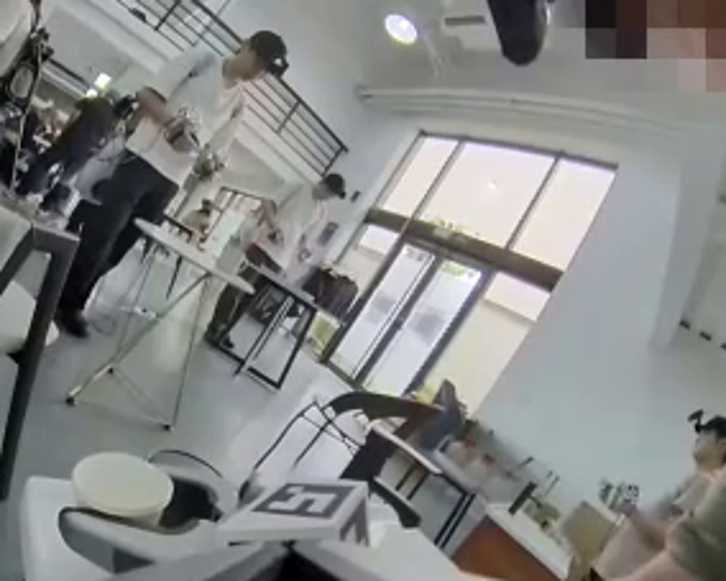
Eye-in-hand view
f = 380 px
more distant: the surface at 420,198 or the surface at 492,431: The surface at 420,198
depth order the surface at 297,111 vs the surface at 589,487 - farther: The surface at 297,111
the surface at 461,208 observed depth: 5.55 metres
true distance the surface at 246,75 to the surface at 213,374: 1.67 metres
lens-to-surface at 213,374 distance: 2.24 metres
